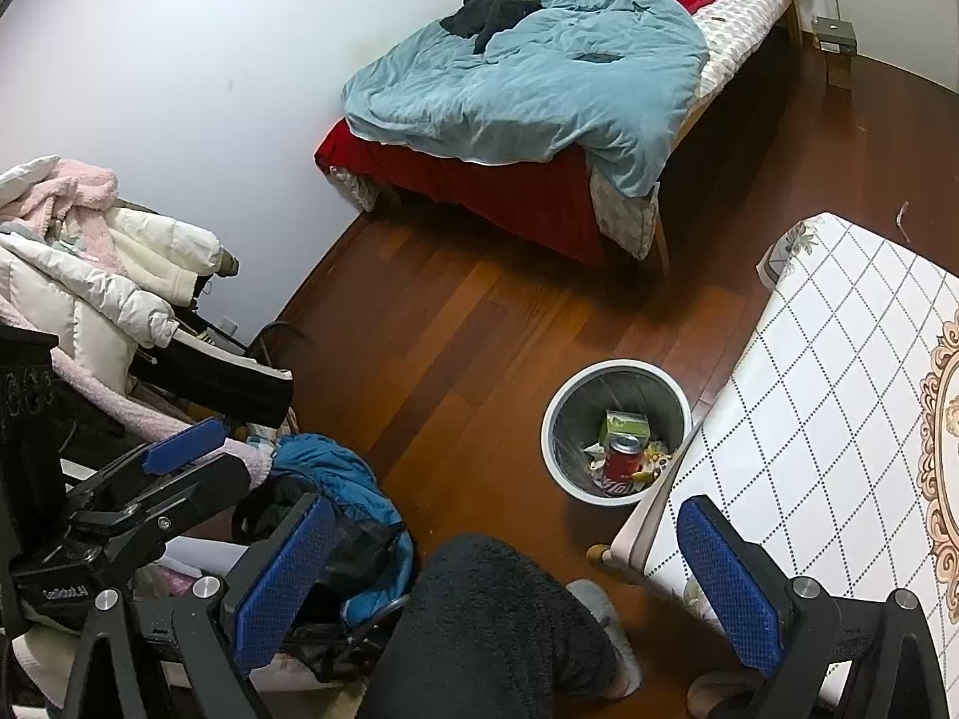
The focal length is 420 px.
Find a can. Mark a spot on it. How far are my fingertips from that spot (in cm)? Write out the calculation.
Where the fingertips would meet: at (508, 494), depth ≈ 12.9 cm
Can: at (625, 449), depth ≈ 71.5 cm
Ahead = object depth − fingertip depth = 71.5 − 12.9 = 58.6 cm
Right of the fingertips ≈ 21.4 cm
Down from the fingertips ≈ 8.8 cm
Distance = √(ahead² + right² + down²) = √(58.6² + 21.4² + 8.8²) = 63.0 cm
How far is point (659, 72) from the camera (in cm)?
64.2
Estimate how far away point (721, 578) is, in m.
0.09
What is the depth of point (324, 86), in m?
1.40
